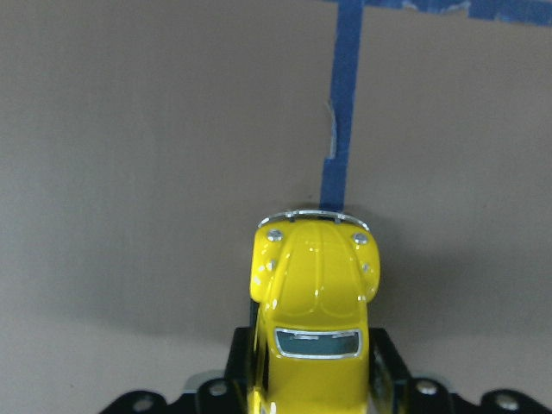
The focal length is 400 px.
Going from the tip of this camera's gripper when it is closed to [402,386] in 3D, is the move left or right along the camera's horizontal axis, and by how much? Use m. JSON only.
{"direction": "right", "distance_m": 0.024}

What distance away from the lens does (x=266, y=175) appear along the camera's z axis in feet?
0.526

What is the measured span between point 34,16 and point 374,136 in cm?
13.7

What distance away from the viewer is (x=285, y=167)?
160mm

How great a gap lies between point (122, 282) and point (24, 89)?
83 millimetres

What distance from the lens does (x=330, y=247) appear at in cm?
14.3

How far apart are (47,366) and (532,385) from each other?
0.694ft

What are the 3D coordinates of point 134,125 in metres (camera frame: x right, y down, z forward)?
(-0.056, -0.032, 0.155)

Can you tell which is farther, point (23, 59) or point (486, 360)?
point (486, 360)

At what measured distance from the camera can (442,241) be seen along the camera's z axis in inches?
6.63

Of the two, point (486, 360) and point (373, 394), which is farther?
point (486, 360)

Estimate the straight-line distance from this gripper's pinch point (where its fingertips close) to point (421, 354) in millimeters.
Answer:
52

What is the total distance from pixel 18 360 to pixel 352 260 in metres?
0.143

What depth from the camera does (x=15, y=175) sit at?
15.5 centimetres

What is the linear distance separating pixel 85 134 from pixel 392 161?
0.121 metres

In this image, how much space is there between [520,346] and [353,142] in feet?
0.387

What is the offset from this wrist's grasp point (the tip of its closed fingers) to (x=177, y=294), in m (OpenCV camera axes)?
(-0.054, -0.022, 0.005)

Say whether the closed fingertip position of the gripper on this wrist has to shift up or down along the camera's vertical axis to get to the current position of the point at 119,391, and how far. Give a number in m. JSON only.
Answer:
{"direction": "down", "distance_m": 0.020}

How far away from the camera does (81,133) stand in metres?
0.155

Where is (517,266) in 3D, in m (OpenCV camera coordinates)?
(0.103, 0.025, 0.172)

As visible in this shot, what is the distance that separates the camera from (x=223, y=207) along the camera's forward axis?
16.1 centimetres

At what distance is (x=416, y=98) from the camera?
0.524ft

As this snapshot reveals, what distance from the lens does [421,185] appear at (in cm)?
16.4

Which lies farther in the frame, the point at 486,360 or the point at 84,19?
the point at 486,360

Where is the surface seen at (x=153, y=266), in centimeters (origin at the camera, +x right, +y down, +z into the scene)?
(-5.1, 2.4, 16.3)
